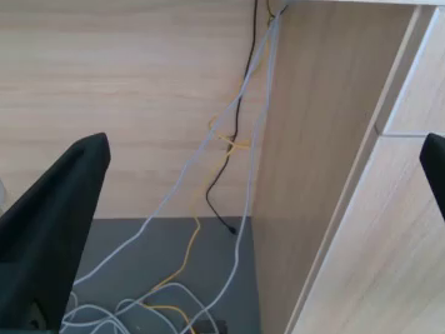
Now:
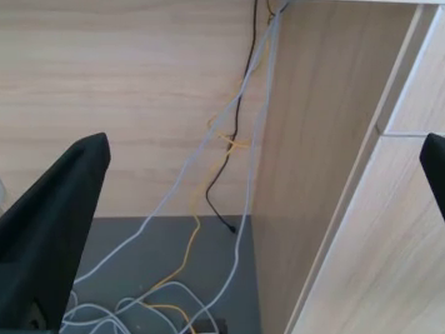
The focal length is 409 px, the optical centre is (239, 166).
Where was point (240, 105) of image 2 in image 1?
[240, 106]
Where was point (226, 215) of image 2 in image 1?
[226, 217]
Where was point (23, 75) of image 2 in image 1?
[23, 76]
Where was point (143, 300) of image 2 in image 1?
[143, 301]
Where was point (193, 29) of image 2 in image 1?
[193, 30]
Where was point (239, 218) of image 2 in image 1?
[239, 219]
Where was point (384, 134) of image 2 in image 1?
[383, 134]
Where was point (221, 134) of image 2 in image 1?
[222, 135]
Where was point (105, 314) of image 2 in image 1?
[105, 315]
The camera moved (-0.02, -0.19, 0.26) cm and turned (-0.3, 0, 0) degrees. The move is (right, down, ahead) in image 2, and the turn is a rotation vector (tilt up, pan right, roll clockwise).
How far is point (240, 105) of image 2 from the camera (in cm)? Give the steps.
Same point in image 1: (240, 106)
Lens distortion: small
With the camera's turn undone = (240, 106) rotated by (0.3, 0, 0) degrees = (240, 104)
Parallax in y = 104 - 105 = -1 px, too small to triangulate
Estimated depth: about 89.6 cm
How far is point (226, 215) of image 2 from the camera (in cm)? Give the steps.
Same point in image 1: (226, 217)
Lens distortion: small
With the camera's turn undone = (226, 217) rotated by (0.3, 0, 0) degrees = (226, 215)
Parallax in x = 226 - 226 = 0 px, too small to triangulate
Estimated depth: about 119.6 cm
